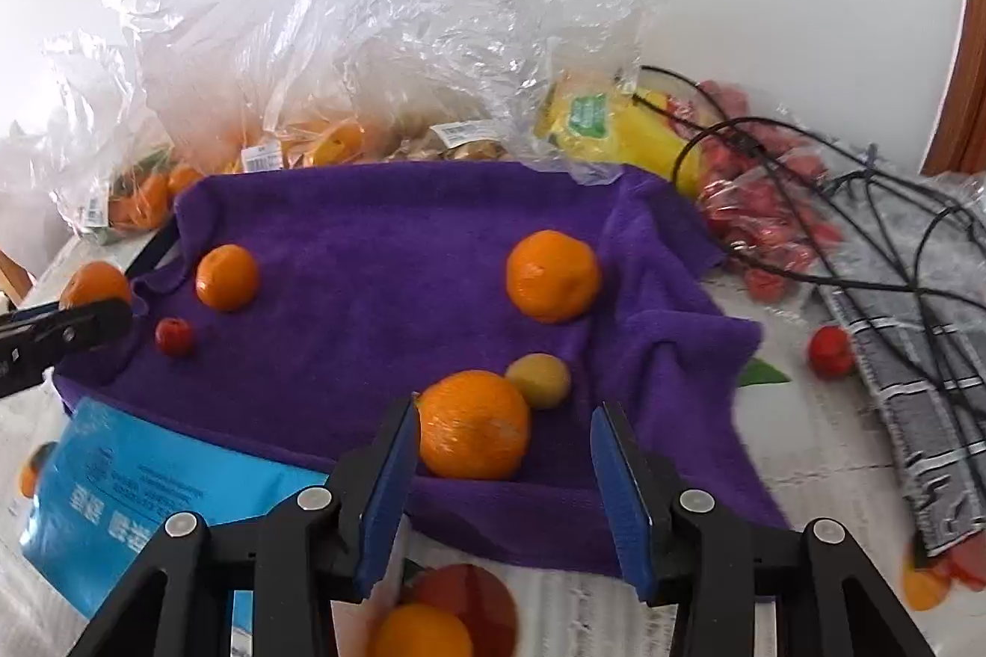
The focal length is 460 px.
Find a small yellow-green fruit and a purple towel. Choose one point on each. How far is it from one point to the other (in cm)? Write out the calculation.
Small yellow-green fruit: at (540, 375), depth ≈ 18.2 cm
Purple towel: at (382, 264), depth ≈ 26.5 cm
Difference across the image ≈ 10.0 cm
Depth difference = 26.5 − 18.2 = 8.3 cm
Straight-line distance = √(difference across the image² + depth difference²) = √(10.0² + 8.3²) = 13.0 cm
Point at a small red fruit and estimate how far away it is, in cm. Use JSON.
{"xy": [830, 355], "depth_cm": 18.5}
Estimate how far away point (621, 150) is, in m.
0.275
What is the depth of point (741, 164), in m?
0.254
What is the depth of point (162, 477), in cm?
11.1
